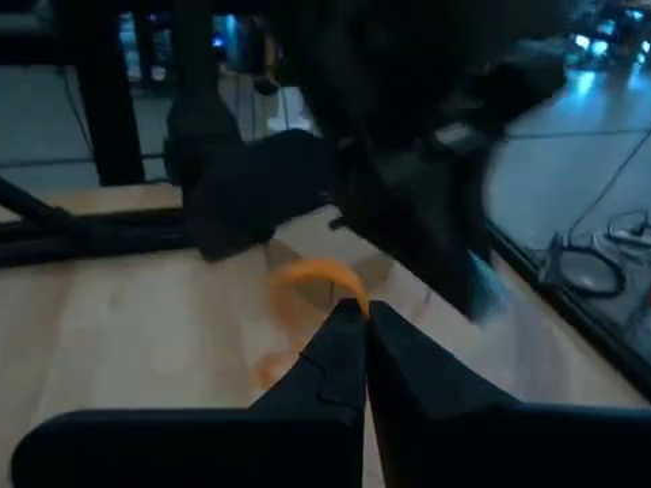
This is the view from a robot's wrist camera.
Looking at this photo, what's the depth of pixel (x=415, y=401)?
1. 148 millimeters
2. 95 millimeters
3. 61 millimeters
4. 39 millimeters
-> 3.
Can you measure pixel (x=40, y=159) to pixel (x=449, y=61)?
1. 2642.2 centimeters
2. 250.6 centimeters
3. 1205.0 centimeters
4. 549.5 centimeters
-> 2.
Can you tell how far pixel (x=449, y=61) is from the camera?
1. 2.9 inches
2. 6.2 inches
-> 2.
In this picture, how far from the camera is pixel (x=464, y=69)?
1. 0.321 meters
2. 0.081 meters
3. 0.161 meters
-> 3.
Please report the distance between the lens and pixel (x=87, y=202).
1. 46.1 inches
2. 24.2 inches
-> 2.
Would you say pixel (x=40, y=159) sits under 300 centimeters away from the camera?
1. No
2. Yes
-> 2.
